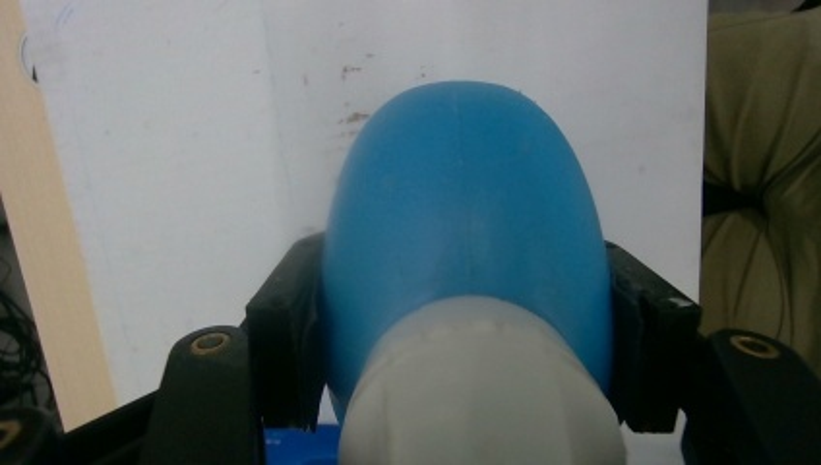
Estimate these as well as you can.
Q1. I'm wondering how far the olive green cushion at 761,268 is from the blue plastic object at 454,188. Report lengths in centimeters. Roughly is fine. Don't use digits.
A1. forty-seven centimetres

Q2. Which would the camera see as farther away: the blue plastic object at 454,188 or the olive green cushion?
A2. the olive green cushion

